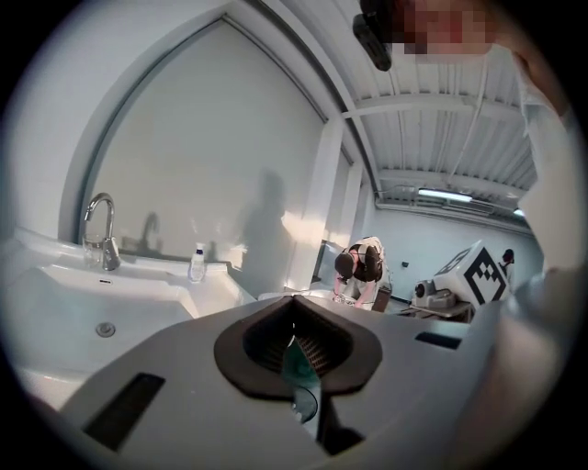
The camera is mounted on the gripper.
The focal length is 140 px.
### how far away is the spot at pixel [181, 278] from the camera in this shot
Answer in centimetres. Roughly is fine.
45 centimetres

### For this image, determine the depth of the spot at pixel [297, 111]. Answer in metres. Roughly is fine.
1.03 metres

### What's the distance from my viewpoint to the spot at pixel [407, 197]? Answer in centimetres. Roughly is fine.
287 centimetres

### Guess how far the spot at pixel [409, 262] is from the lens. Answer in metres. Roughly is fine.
2.75 metres

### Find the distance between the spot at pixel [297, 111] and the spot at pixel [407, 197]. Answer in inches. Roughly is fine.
135 inches

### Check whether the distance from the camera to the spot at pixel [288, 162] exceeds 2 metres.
no

